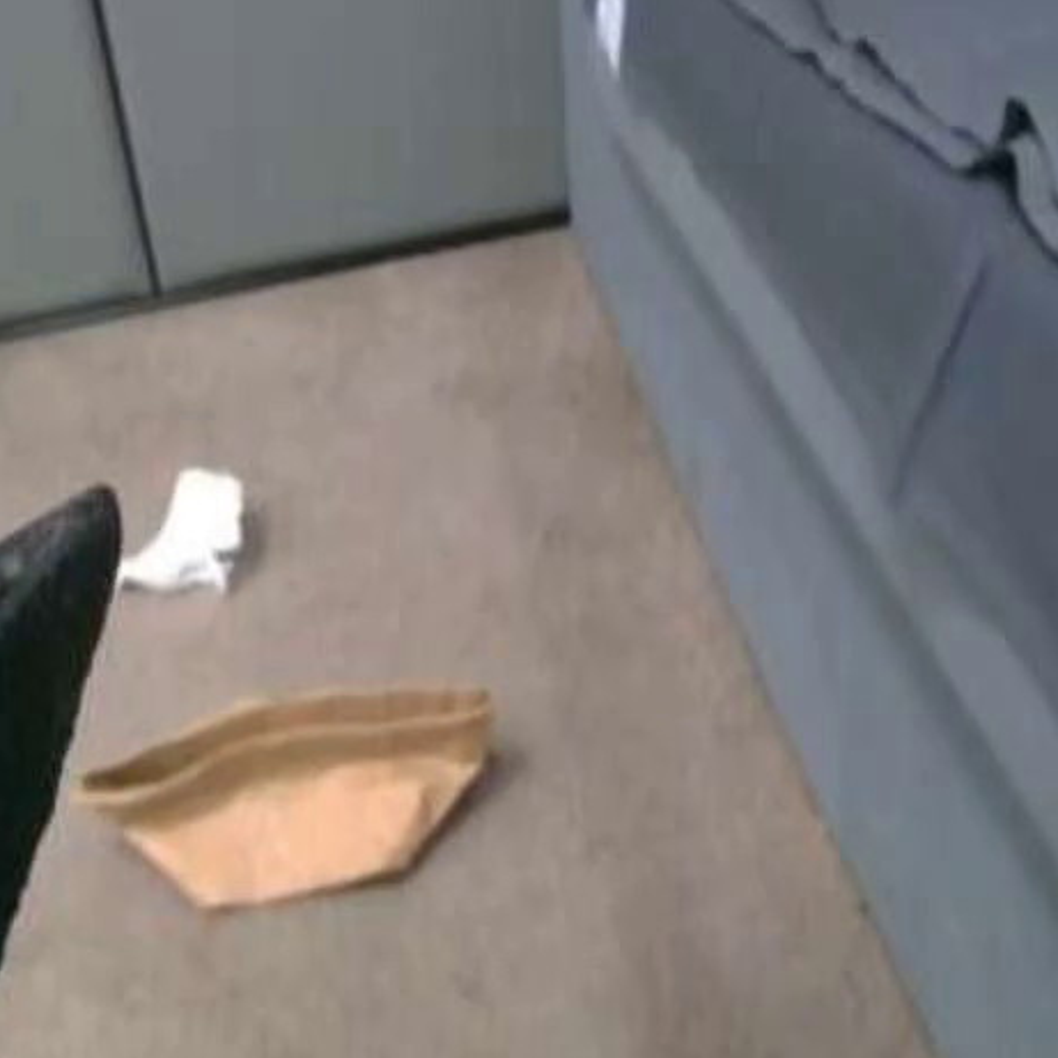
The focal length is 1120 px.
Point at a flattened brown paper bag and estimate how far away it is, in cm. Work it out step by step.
Pixel: (292, 818)
Edge pixels: (117, 828), (492, 760)
Apparent span = sqrt((492 - 117)^2 + (828 - 760)^2) = 381 px
True span: about 20.5 cm
Distance = focal length * true span / apparent span = 1120 * 20.5 / 381 = 60.3 cm
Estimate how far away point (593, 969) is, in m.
0.536
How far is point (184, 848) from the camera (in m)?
0.599
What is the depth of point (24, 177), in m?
1.035
